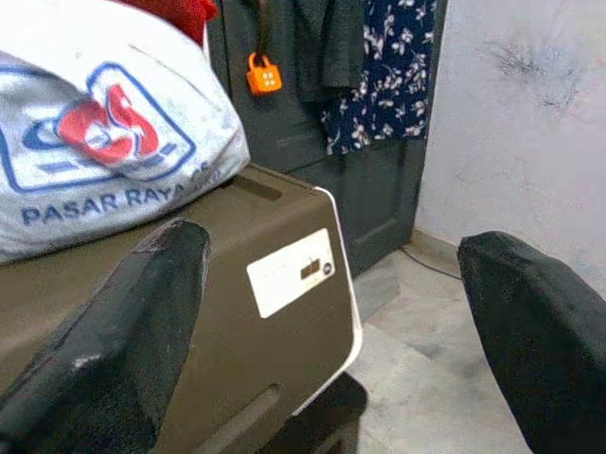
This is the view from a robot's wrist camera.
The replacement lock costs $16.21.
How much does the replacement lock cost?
The replacement lock costs $16.21.
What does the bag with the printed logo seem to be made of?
Thin plastic
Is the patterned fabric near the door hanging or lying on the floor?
Hanging
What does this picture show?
A printed white bag rests on a brown case in a room with clothes hanging by a dark door, a pale wall and a light floor, with two dark gripper fingers in the foreground.
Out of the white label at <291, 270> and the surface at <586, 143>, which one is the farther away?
surface at <586, 143>
